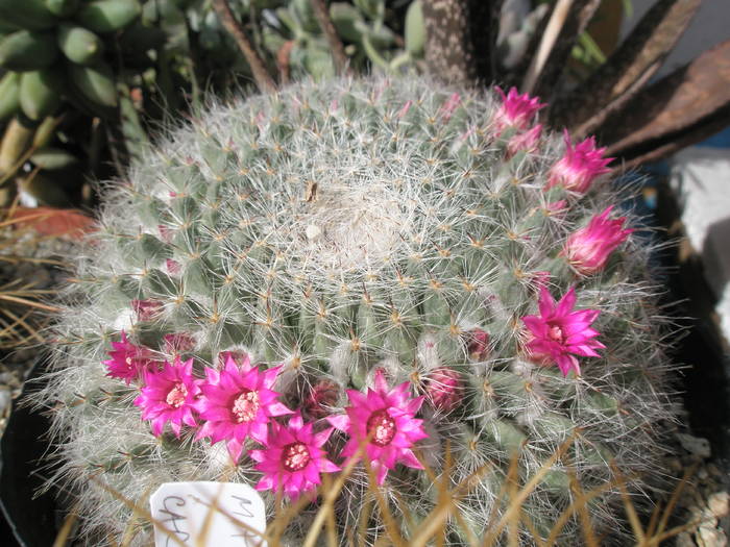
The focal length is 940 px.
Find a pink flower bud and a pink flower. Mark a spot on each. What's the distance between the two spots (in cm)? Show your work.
Pink flower bud: pixel (594, 243), depth ≈ 18.5 cm
Pink flower: pixel (382, 426), depth ≈ 16.5 cm
Difference across the image ≈ 5.3 cm
Depth difference = 18.5 − 16.5 = 2.0 cm
Distance = √(difference across the image² + depth difference²) = √(5.3² + 2.0²) = 5.7 cm
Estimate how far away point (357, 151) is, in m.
0.203
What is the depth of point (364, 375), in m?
0.172
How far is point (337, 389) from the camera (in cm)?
17.4
